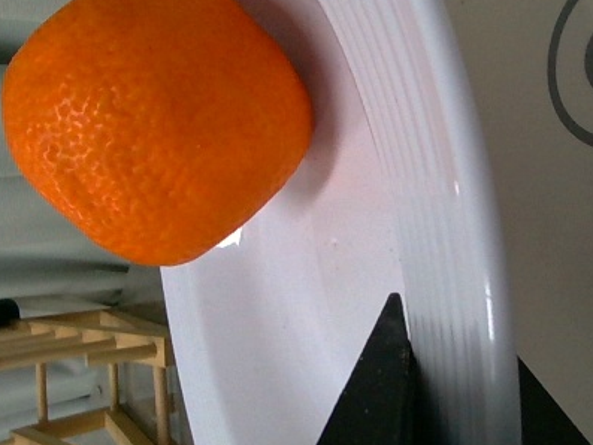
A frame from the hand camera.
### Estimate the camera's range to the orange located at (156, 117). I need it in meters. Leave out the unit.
0.125

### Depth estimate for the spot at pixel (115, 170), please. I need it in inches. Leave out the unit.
5.0

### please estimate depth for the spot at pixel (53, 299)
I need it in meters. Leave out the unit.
0.579

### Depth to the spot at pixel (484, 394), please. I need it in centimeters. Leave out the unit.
6.6

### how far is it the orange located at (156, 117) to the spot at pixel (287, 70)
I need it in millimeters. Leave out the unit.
37

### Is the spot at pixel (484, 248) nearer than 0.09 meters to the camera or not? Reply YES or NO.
YES.

